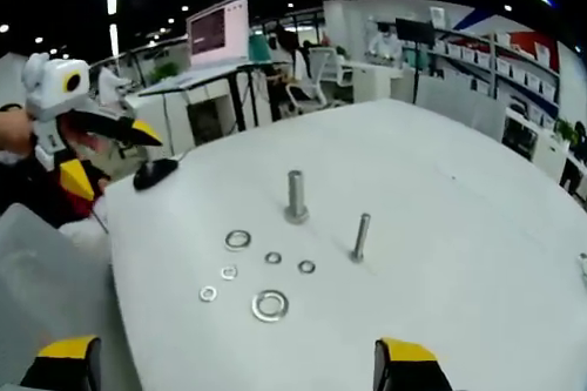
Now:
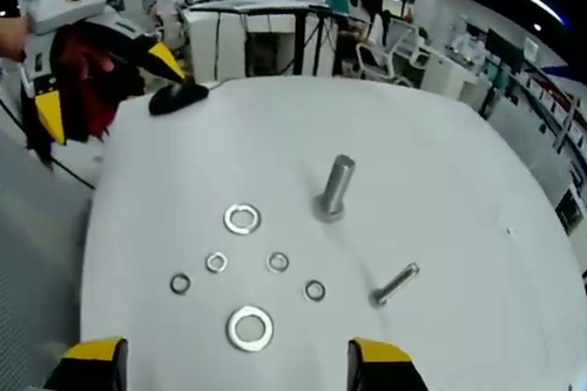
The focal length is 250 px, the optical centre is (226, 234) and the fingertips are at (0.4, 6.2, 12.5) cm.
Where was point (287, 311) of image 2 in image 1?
[292, 286]
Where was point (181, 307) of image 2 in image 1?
[213, 308]
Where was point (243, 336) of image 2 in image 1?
[267, 311]
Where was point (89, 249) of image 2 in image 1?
[121, 296]
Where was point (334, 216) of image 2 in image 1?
[302, 217]
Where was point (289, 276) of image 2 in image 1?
[284, 264]
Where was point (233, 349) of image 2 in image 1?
[262, 323]
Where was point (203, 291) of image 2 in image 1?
[226, 294]
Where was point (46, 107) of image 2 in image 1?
[73, 171]
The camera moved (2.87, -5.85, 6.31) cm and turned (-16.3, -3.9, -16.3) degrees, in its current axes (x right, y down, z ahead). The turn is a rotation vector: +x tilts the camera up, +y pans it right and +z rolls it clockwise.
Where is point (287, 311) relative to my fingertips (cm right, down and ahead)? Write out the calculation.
Match in image 1: (292, 286)
Lens distortion: small
Without the rotation = (292, 286) rotated by (16.3, 3.9, 16.3) degrees = (301, 234)
Parallax in y = 234 - 311 = -77 px
Pixels from centre = 234 - 234 = 0 px
Depth = (focal length * move down - pixels from centre * move ahead) / parallax = (250 * (-5.85) - 0 * 6.31) / (-77) = (-1462.5 - 0) / (-77) = -1462.5 / (-77) = 19.0 cm
Right of the camera ≈ 4.9 cm
Down from the camera ≈ 6.2 cm
From the fingertips = (right, down, depth) - fingertips = (4.9, 6.2, 19.0) - (0.4, 6.2, 12.5) = (4.5, 0.0, 6.5) cm
Would closing now pinch that exact spot? no
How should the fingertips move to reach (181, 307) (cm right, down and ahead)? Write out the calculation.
Match in image 1: (213, 308)
Lens distortion: small
Without the rotation = (213, 308) rotated by (16.3, 3.9, 16.3) degrees = (221, 232)
Parallax in y = 232 - 307 = -75 px
Pixels from centre = 232 - 234 = -2 px
Depth = (focal length * move down - pixels from centre * move ahead) / parallax = (250 * (-5.85) - (-2) * 6.31) / (-75) = (-1462.5 - (-12.62)) / (-75) = -1449.88 / (-75) = 19.3 cm
Right of the camera ≈ -3.6 cm
Down from the camera ≈ 5.8 cm
From the fingertips = (right, down, depth) - fingertips = (-3.6, 5.8, 19.3) - (0.4, 6.2, 12.5) = (-4.0, -0.4, 6.8) cm
Would closing now pinch that exact spot? no
